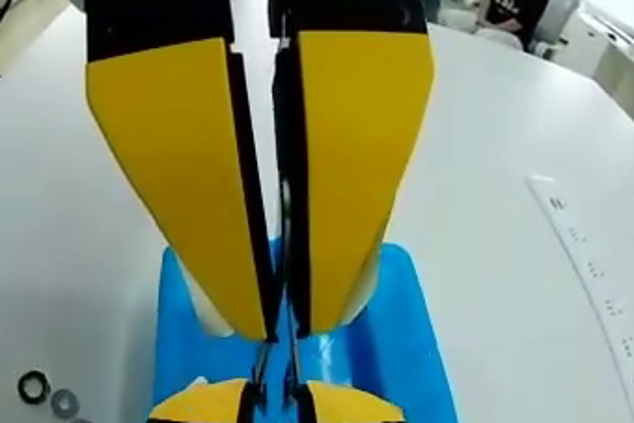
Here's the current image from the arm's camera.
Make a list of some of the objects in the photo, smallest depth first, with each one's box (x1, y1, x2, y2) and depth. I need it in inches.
grey metal washer: [50, 388, 80, 419]; 6.3 in
white cabinet: [552, 13, 610, 78]; 81.8 in

